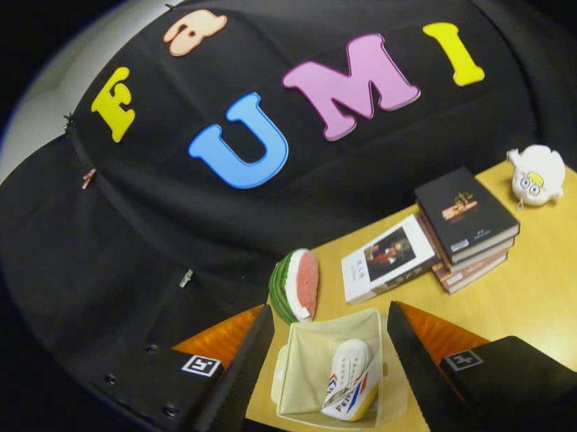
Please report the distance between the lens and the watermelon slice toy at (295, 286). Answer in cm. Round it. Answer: 62 cm
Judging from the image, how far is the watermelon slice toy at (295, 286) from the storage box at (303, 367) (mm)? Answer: 275 mm
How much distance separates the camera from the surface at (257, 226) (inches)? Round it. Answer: 38 in
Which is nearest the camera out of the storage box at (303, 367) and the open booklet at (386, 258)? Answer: the storage box
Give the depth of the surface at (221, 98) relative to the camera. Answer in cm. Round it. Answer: 69 cm
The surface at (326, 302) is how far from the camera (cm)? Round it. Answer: 64 cm
